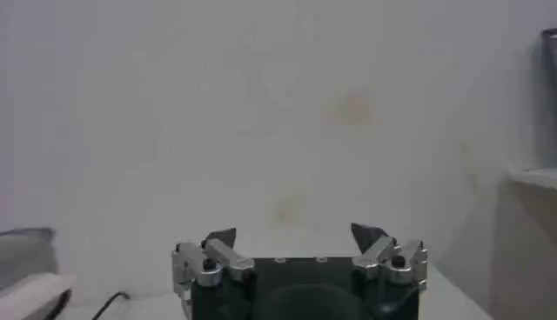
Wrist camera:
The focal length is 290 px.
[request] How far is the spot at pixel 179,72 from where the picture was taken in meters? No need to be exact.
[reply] Roughly 0.55 metres
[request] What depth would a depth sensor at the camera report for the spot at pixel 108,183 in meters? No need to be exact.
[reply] Roughly 0.58 metres
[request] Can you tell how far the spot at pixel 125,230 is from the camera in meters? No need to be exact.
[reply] Roughly 0.59 metres
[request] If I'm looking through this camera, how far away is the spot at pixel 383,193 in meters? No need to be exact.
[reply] Roughly 0.60 metres
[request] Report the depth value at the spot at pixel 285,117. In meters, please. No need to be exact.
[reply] Roughly 0.57 metres
